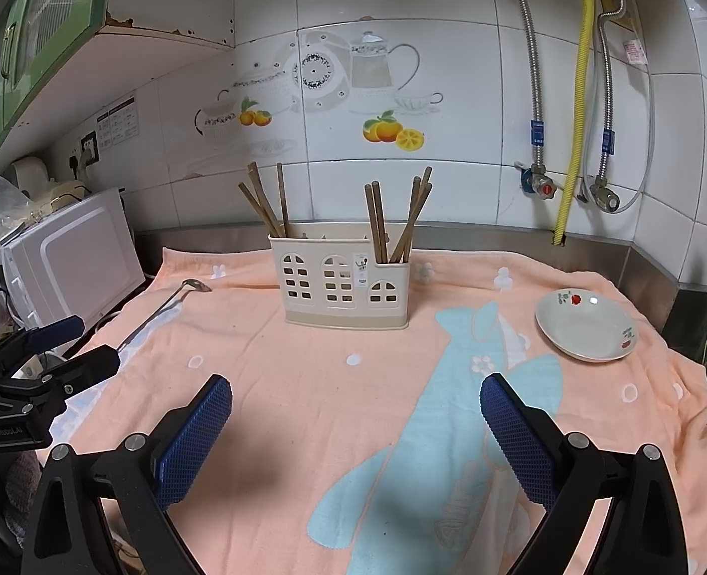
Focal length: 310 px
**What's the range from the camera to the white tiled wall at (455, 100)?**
407 mm

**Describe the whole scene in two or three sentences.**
A kitchen counter is covered with a pink cloth that has a light blue design, and black gripper parts with blue pads reach in from the edges. A pale holder with wooden chopsticks stands near the tiled wall, with a ladle or spoon to the left and a plate to the right. Hoses hang on the wall at the right, and a white appliance sits at the far left.

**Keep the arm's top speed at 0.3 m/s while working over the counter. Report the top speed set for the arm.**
0.3 m/s

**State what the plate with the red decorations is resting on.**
The plate is resting on the pink cloth.

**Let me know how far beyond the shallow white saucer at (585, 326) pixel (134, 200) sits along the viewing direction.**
213 mm

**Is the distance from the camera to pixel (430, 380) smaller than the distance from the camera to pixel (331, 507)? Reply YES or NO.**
NO

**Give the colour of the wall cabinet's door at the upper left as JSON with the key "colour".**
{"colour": "green"}

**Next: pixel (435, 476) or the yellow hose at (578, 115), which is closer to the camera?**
Pixel (435, 476)

